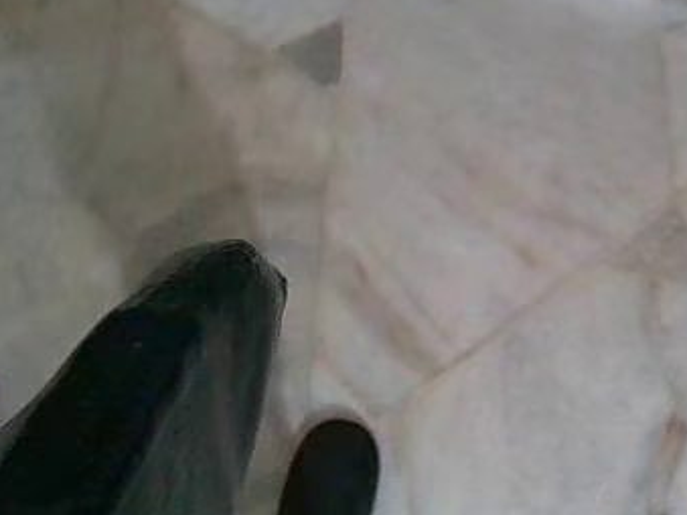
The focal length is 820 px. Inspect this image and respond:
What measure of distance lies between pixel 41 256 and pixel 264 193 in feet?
0.571

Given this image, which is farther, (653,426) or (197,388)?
(653,426)

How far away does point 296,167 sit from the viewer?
672mm

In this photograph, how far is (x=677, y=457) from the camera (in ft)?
2.122

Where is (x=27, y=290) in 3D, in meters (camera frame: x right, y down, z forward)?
(-0.237, 0.026, 0.671)

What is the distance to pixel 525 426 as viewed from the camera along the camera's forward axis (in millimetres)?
652

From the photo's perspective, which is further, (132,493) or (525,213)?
(525,213)

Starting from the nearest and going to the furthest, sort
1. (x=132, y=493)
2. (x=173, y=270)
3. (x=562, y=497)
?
(x=132, y=493) → (x=173, y=270) → (x=562, y=497)

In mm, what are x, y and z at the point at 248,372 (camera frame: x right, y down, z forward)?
(-10, 12, 91)

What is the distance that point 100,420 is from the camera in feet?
0.216

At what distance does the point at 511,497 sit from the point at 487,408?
74mm

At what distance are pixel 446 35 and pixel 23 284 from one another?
384 millimetres

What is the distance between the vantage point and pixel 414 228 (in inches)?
26.21

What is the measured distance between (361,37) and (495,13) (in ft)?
0.370

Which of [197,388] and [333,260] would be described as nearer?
[197,388]

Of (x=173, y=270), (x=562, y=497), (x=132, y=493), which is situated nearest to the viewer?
(x=132, y=493)

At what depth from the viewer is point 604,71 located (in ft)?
2.202

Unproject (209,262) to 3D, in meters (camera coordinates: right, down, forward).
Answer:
(-0.014, 0.001, 0.091)

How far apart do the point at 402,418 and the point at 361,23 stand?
0.320m

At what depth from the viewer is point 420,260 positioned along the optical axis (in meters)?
0.664

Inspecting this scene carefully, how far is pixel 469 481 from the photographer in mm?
649

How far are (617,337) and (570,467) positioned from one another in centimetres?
11.2

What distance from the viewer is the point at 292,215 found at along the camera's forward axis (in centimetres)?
66.9
